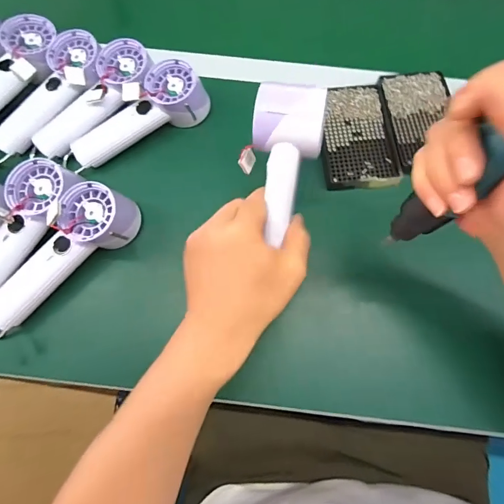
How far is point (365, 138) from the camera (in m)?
0.46
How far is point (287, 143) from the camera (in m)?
0.31
